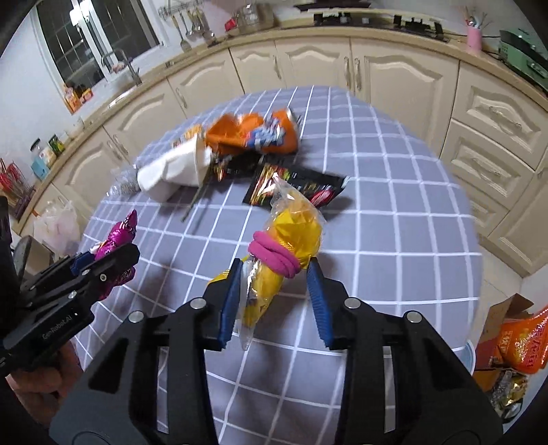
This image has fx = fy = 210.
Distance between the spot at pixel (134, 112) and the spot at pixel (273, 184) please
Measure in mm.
~1096 mm.

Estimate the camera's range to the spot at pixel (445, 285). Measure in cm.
~11.2 cm.

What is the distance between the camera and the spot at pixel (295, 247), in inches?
~4.5 in.

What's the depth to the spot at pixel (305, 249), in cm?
~11.6 cm.

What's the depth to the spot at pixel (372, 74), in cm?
~60.3 cm.

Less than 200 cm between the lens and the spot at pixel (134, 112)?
Yes.

